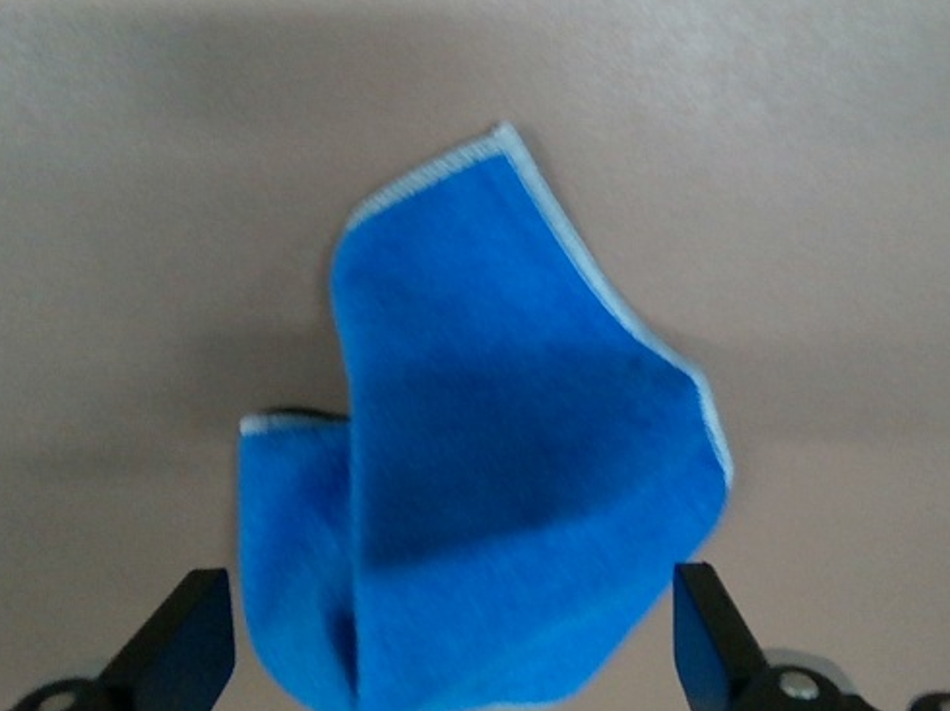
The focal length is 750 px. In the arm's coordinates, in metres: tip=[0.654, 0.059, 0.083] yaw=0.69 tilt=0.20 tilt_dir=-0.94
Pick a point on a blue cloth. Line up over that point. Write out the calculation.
Blue cloth: pixel (454, 547)
Where the gripper would land: (466, 456)
Error right in the picture ≈ -0.003 m
Error up in the picture ≈ -0.019 m
Picture right, in the arm's axes = (cos(yaw), sin(yaw)) = (cos(0.69), sin(0.69)) = (0.771, 0.637)
Picture up, in the arm's axes = (-sin(yaw), cos(yaw)) = (-0.637, 0.771)
Move = error right · picture right + error up · picture up = -0.003 · (0.771, 0.637) + (-0.019) · (-0.637, 0.771) = (0.010, -0.017) m
New position = tip + move = (0.654, 0.059) + (0.010, -0.017) = (0.664, 0.042) m
Length of the move = √(0.010² + (-0.017)²) = 0.01972 m
Lined up before the move (within 0.02 m)? 0.01972 < 0.02, so yes
